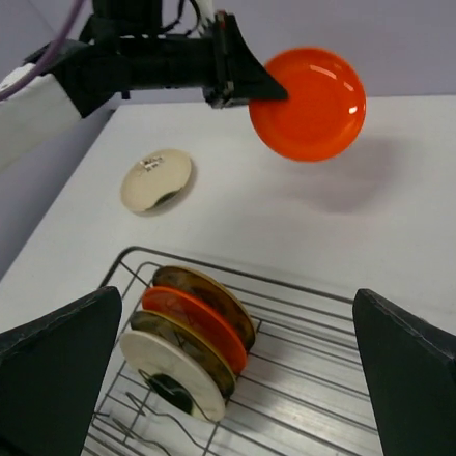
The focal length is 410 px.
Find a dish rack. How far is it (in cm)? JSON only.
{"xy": [295, 434], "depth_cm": 45.8}
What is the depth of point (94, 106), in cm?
40.6
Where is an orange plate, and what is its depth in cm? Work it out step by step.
Position in the image: (314, 124)
Opposite edges: (287, 158), (332, 53)
Size in the image = sqrt((332 - 287)^2 + (158 - 53)^2) = 114 px
Actual size: about 13.9 cm
Distance from the camera = focal length * actual size / size in the image = 410 * 13.9 / 114 = 50.0 cm
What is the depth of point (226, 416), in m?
0.50
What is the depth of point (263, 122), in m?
0.51
